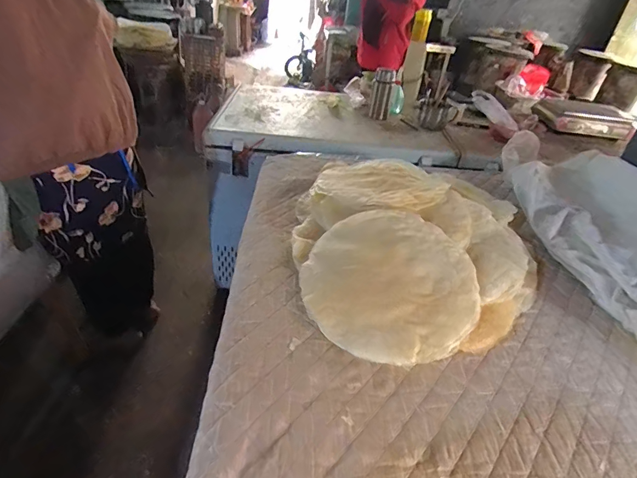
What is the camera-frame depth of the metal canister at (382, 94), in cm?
168.8
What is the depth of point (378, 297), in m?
0.818
